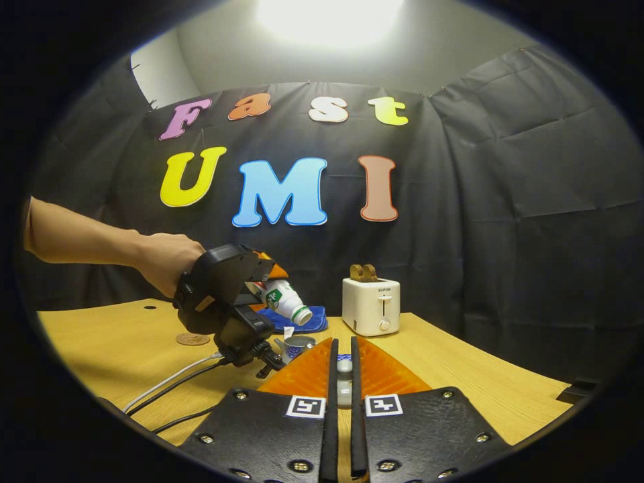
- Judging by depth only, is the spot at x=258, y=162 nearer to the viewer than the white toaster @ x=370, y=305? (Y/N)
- N
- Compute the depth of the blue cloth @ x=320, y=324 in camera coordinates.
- I'd say 58 cm.
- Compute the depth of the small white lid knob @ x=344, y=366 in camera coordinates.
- Maybe 10 cm.
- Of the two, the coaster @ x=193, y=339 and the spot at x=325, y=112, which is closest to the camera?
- It looks like the coaster @ x=193, y=339 is nearer.
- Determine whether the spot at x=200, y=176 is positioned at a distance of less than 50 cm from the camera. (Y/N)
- N
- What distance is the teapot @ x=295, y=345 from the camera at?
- The camera is 32 cm from the teapot @ x=295, y=345.
